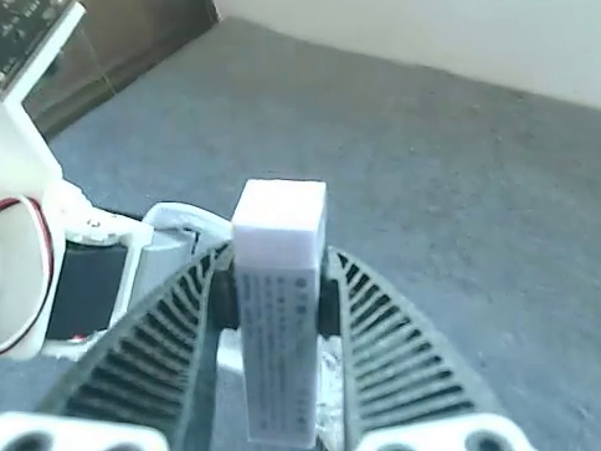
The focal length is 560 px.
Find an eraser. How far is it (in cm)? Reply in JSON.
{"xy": [278, 308], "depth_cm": 12.0}
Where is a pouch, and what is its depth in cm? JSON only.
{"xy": [179, 227], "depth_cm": 23.4}
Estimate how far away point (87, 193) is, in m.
0.597
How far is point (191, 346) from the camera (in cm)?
9.5
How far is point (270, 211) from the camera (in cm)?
11.6
